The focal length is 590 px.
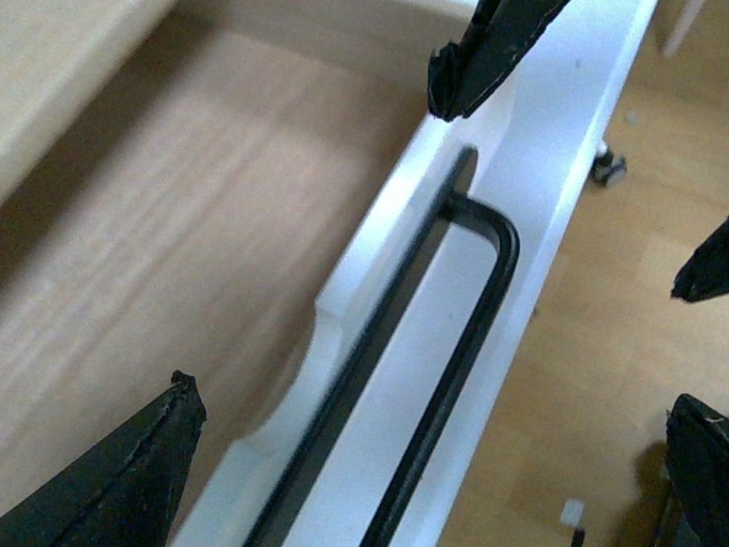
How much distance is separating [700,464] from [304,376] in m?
0.11

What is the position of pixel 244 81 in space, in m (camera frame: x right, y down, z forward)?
(-0.061, -0.099, 0.298)

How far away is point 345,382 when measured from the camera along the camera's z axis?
183 mm

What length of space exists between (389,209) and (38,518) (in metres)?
0.13

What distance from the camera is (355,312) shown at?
0.18 metres

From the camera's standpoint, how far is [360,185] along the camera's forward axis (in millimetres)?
266

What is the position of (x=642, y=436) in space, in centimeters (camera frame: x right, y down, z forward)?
(48.6, 28.5, 101.3)

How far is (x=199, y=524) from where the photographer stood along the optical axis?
0.15m

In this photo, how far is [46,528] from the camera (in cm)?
6.7

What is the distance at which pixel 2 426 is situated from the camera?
0.23 metres

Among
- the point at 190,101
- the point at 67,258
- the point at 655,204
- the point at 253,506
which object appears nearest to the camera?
the point at 253,506

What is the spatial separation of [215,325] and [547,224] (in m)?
0.23

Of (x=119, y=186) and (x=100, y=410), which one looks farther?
(x=119, y=186)

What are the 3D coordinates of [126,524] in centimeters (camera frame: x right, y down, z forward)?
(-3.2, 3.4, 7.9)

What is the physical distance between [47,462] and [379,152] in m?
0.19

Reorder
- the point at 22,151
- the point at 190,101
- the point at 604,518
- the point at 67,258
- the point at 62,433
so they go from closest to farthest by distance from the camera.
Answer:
the point at 22,151 < the point at 62,433 < the point at 67,258 < the point at 190,101 < the point at 604,518

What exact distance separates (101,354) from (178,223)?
67 millimetres

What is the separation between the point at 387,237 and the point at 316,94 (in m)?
0.14

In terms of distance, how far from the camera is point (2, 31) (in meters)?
0.21

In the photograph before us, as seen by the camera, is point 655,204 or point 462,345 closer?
point 462,345

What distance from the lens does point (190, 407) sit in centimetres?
9.9

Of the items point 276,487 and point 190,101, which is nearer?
point 276,487

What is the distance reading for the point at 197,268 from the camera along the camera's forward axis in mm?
259
